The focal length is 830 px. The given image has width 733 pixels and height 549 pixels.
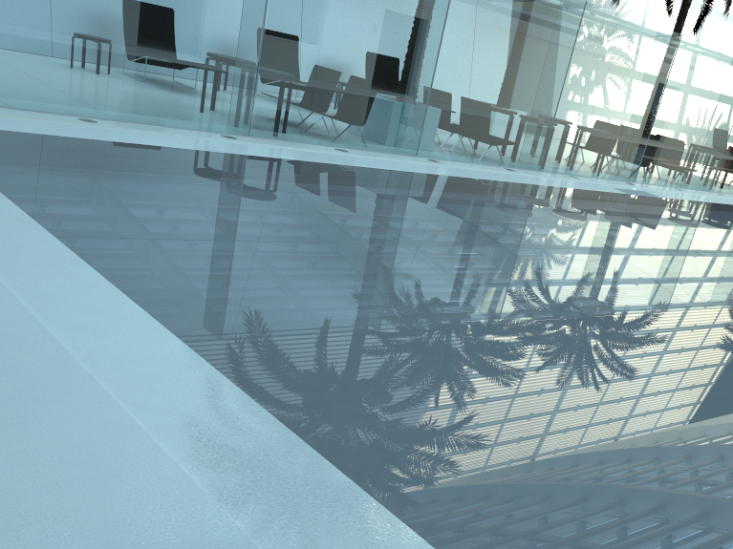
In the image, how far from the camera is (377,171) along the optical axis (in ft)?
35.2

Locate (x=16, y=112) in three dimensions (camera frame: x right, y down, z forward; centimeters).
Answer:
(-352, -160, 896)

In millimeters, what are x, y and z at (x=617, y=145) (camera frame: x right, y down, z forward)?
(4572, -2310, 15553)

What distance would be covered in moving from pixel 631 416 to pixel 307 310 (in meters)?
1.89

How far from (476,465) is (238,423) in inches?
38.4

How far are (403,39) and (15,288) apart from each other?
28.3 feet

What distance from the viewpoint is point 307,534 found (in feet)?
8.43

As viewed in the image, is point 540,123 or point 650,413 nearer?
point 650,413

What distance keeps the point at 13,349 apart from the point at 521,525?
214 centimetres

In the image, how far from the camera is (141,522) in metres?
2.42

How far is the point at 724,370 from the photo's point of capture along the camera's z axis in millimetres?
5384

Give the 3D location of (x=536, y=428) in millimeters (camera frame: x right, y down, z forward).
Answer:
(798, 715, 3822)

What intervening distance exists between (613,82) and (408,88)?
4.58 m

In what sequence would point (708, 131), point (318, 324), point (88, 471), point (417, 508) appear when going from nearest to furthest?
point (88, 471)
point (417, 508)
point (318, 324)
point (708, 131)

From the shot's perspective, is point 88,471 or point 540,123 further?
point 540,123

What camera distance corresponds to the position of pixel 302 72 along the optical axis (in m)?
11.1

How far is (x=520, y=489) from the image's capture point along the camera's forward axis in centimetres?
319

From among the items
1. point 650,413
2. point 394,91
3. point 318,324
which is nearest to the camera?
point 650,413

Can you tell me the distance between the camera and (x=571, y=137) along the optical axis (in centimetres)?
1467

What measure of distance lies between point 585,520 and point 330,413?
45.4 inches

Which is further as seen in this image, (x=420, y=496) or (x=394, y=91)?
(x=394, y=91)

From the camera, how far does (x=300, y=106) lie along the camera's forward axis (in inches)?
440

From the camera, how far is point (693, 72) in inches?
638
